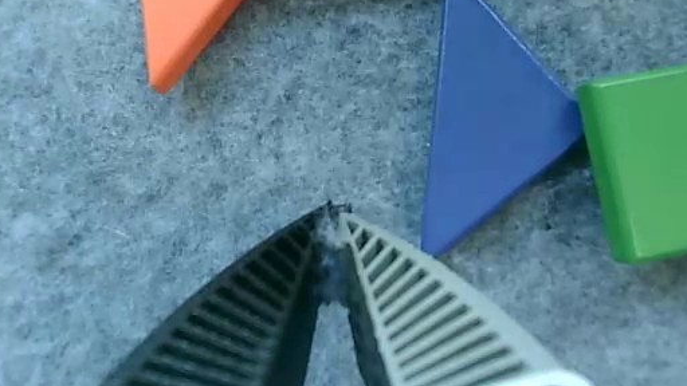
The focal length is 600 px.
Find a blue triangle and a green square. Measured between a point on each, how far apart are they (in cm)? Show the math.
Blue triangle: pixel (485, 126), depth ≈ 12.6 cm
Green square: pixel (686, 157), depth ≈ 11.2 cm
Offset across the image ≈ 3.5 cm
Depth offset = 12.6 − 11.2 = 1.4 cm
Total distance = √(offset across the image² + depth offset²) = √(3.5² + 1.4²) = 3.8 cm
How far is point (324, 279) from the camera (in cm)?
11.5
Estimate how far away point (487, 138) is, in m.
0.125
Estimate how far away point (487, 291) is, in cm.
13.1
